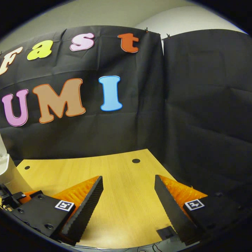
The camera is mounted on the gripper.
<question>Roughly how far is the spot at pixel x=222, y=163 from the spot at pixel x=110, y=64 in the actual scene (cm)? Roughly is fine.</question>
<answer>120 centimetres.</answer>
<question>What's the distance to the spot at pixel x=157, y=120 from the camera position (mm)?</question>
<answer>1017 millimetres.</answer>
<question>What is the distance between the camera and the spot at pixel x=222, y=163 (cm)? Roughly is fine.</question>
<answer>59 centimetres.</answer>
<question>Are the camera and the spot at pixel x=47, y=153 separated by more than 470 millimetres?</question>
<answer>Yes.</answer>
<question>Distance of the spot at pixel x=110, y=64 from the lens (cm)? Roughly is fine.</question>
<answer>76 centimetres.</answer>
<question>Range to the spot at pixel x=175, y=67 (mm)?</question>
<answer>854 millimetres.</answer>
